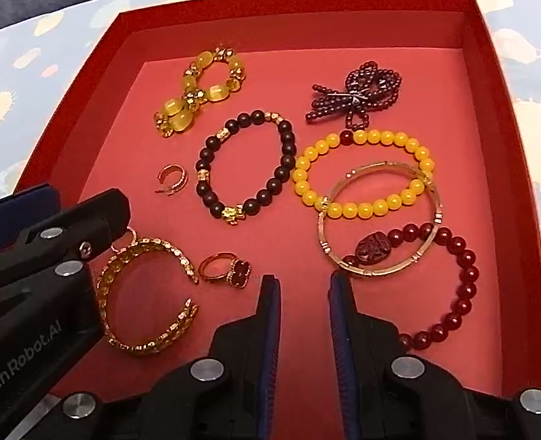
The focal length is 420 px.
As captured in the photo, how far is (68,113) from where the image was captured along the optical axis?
228 millimetres

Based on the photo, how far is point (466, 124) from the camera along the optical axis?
0.210m

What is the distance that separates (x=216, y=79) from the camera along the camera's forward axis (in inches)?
10.62

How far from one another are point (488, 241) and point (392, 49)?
0.145m

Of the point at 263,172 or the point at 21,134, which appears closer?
the point at 263,172

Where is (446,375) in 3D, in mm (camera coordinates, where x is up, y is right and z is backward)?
(-31, 34, -73)

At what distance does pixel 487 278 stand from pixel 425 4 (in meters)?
0.167

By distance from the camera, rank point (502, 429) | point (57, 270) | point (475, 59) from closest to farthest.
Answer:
point (502, 429)
point (57, 270)
point (475, 59)

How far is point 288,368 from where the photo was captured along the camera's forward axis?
0.563 ft

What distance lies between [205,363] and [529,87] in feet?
0.802

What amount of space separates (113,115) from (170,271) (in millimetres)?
131

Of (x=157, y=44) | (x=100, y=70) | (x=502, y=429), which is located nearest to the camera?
(x=502, y=429)

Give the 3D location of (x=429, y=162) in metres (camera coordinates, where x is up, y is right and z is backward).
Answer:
(0.028, 0.079, -0.198)

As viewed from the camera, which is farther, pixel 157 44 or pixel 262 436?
pixel 157 44

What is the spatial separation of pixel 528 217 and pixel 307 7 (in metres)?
0.185

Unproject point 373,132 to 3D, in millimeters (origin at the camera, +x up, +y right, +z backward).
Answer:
(47, 55, -215)

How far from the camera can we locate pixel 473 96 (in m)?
0.217

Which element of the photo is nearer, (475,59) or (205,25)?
(475,59)

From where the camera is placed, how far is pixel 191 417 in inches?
2.56

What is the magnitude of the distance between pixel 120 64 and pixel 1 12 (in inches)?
34.62

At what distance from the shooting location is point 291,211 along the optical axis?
20.9 cm

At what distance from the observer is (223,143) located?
24.1cm

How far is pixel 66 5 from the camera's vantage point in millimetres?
778
